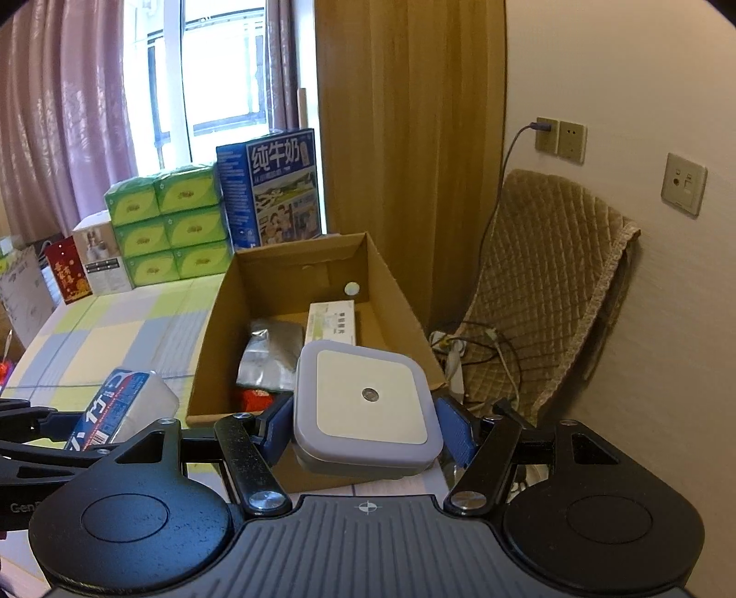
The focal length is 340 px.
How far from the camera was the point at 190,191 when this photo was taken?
0.586 metres

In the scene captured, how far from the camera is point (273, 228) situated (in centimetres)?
69.3

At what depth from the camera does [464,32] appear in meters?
0.613

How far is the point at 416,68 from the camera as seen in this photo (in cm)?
65.8

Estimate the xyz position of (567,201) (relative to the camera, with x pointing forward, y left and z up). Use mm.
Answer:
(582, -413, 240)

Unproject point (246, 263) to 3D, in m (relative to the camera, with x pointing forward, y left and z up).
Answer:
(0.505, 0.182, 0.086)

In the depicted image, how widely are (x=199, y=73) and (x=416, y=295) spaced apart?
5.204ft

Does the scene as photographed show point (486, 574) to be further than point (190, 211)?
No

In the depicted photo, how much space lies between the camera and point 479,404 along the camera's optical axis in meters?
0.810

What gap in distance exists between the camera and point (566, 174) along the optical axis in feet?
2.024

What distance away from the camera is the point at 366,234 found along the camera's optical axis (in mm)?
520

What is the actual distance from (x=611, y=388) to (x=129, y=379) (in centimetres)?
79.8

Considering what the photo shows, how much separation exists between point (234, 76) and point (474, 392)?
5.978ft

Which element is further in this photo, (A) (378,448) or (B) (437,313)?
(B) (437,313)

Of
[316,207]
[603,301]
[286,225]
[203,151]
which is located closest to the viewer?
[603,301]

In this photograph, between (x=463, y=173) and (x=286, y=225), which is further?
(x=463, y=173)

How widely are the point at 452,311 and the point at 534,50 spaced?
829mm

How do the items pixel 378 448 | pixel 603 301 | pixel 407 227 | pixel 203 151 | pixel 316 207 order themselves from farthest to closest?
pixel 203 151 > pixel 407 227 > pixel 316 207 > pixel 603 301 > pixel 378 448

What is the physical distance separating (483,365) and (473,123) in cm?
65.8

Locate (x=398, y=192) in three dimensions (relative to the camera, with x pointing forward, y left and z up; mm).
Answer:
(833, -86, 324)

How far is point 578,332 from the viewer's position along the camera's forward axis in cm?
57.7

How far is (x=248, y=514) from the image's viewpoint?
54 millimetres
